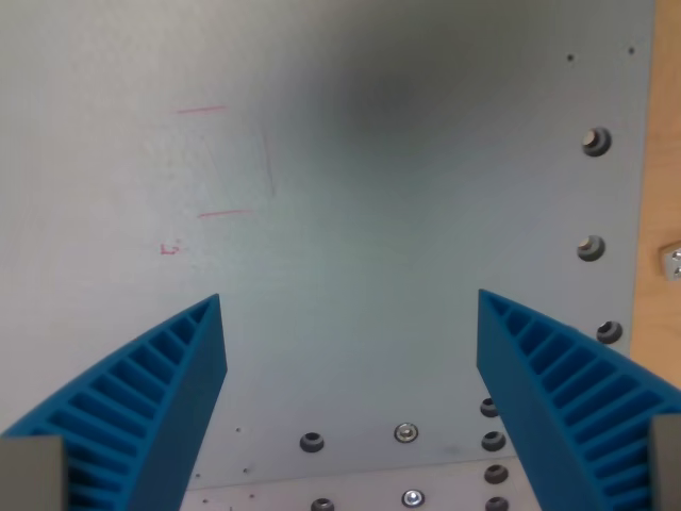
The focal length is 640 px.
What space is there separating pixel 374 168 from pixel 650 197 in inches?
7.13

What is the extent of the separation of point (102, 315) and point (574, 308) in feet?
1.06

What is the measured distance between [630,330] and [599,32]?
20.6 cm

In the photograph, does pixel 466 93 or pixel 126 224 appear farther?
pixel 126 224

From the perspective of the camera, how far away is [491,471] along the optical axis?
1.625 feet

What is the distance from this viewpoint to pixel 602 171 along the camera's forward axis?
0.41 m

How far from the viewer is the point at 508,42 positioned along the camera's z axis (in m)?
0.38

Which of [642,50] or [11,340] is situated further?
[11,340]

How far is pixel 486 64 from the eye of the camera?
1.259 ft

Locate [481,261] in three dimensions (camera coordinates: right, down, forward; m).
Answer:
(0.092, -0.001, 0.432)

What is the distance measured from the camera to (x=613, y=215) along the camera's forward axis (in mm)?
423

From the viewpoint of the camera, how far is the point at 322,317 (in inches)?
17.54

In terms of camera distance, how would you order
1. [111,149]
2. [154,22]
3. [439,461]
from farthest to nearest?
[439,461] → [111,149] → [154,22]

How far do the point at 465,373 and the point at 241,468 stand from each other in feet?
0.61

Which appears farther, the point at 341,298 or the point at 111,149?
the point at 341,298

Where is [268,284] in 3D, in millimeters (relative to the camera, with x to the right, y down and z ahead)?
(-51, 15, 435)

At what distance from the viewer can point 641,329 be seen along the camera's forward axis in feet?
1.51

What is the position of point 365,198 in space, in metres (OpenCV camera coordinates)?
(0.014, -0.041, 0.414)

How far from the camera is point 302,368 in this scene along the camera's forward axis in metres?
0.46

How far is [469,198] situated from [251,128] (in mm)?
145

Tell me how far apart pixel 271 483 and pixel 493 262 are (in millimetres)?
240

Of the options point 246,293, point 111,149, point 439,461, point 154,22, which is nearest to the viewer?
point 154,22

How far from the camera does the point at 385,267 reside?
432 mm
